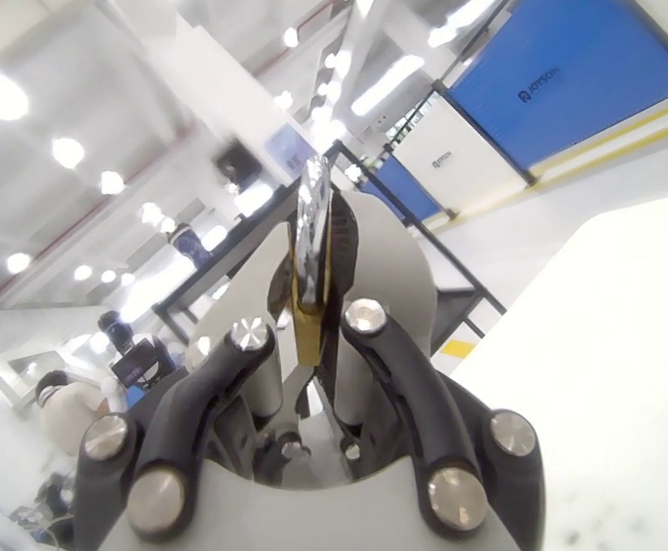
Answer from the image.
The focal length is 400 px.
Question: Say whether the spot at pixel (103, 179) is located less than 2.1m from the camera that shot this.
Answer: No

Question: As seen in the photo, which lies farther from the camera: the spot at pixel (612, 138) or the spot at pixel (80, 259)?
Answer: The farther one is the spot at pixel (80, 259).

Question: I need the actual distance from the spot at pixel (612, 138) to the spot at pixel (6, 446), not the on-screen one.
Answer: The distance is about 7.28m.

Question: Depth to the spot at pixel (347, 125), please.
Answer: Depth: 6.57m.

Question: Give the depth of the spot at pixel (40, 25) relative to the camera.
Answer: About 2.50m.

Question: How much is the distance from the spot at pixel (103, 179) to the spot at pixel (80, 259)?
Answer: They're about 1.59m apart.

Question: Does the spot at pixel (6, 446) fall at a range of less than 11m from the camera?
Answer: Yes

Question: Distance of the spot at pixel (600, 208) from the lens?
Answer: 1.96m.

